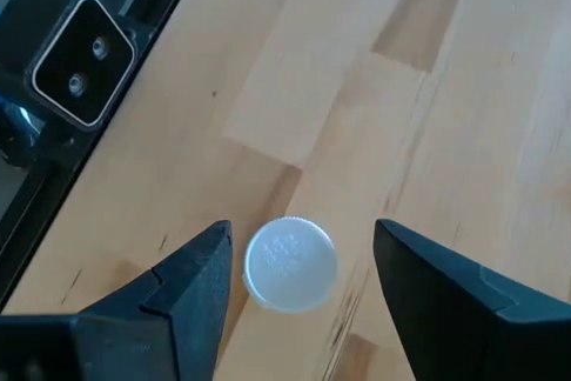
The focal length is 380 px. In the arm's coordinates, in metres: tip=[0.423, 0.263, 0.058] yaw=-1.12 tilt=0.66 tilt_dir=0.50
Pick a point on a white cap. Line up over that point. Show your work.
White cap: pixel (290, 265)
Going straight down, the gripper lands at: (309, 234)
Offset right in the image ≈ -0.006 m
Offset up in the image ≈ -0.009 m
Image right, in the arm's axes = (cos(yaw), sin(yaw)) = (cos(-1.12), sin(-1.12)) = (0.436, -0.900)
Image up, in the arm's axes = (-sin(yaw), cos(yaw)) = (0.900, 0.436)
Move = offset right · image right + offset up · image up = -0.006 · (0.436, -0.900) + (-0.009) · (0.900, 0.436) = (-0.011, 0.001) m
Goal = tip + move = (0.423, 0.263) + (-0.011, 0.001) = (0.412, 0.264) m
Length of the move = √((-0.011)² + 0.001²) = 0.011 m
Lined up already (within 0.02 m)? 0.011 < 0.02, so yes
